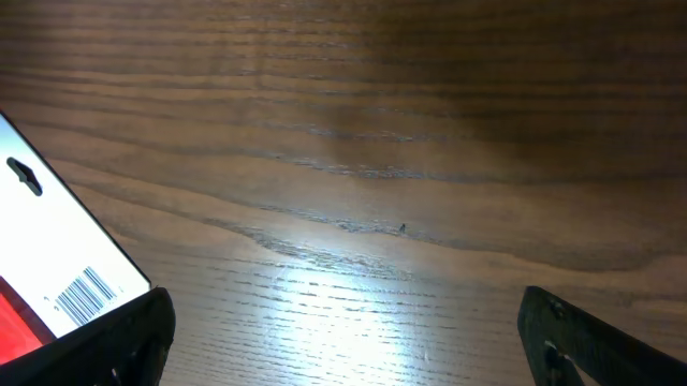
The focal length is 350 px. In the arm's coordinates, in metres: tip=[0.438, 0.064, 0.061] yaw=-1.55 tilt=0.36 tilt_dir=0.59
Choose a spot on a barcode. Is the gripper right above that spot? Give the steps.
Barcode: pixel (87, 295)
Where the gripper would land: (370, 248)
Error right in the picture: about -0.161 m
Error up in the picture: about -0.038 m
Picture right, in the arm's axes = (cos(yaw), sin(yaw)) = (cos(-1.55), sin(-1.55)) = (0.021, -1.000)
Picture up, in the arm's axes = (-sin(yaw), cos(yaw)) = (1.000, 0.021)
Move = error right * picture right + error up * picture up = -0.161 * (0.021, -1.000) + (-0.038) * (1.000, 0.021) = (-0.041, 0.160) m
New position = tip + move = (0.438, 0.064) + (-0.041, 0.160) = (0.397, 0.224) m
Distance to move = sqrt((-0.041)^2 + 0.160^2) = 0.165 m
Lined up (within 0.02 m)? 0.165 >= 0.02, so no
